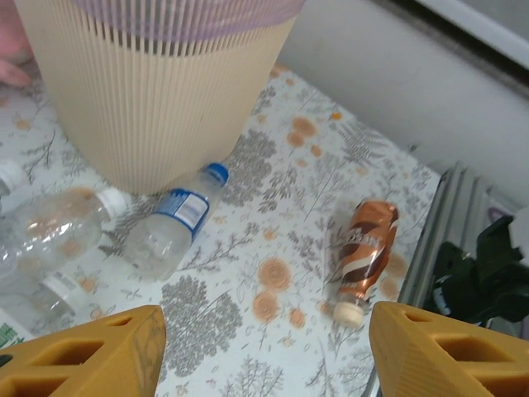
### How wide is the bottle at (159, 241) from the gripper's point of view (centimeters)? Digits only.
4.7

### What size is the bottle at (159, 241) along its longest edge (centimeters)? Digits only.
14.6

